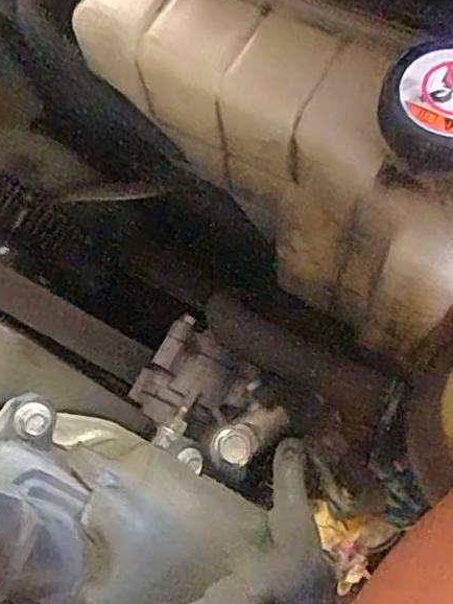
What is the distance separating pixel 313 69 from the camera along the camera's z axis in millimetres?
258

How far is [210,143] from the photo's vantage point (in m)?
0.30

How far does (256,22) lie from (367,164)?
0.271 feet

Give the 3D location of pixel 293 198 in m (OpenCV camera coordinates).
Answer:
(0.033, -0.050, 0.302)

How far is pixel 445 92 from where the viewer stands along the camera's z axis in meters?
0.21

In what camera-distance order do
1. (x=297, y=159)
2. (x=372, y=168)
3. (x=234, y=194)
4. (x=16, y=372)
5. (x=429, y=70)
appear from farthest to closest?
(x=234, y=194) > (x=16, y=372) > (x=297, y=159) > (x=372, y=168) > (x=429, y=70)

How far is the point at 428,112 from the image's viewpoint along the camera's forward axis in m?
0.21

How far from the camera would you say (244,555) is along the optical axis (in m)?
0.24

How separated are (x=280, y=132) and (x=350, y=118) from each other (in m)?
0.03

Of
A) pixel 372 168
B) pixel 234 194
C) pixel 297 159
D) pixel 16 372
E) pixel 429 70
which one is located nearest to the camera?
pixel 429 70

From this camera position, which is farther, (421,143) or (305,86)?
(305,86)

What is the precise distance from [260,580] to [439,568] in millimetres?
83

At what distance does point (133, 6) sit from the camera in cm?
27.9

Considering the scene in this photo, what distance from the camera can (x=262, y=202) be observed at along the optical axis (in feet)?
1.07

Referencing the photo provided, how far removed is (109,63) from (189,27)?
0.140 feet

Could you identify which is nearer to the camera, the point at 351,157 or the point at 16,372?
the point at 351,157

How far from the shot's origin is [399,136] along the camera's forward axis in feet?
0.72

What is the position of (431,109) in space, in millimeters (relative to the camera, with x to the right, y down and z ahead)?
(70, -66, 212)

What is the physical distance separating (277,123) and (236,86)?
0.02 m

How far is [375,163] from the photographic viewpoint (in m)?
0.24

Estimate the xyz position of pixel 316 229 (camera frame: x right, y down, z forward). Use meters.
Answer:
(0.044, -0.035, 0.303)

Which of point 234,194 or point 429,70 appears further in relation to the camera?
point 234,194

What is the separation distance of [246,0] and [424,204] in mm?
120
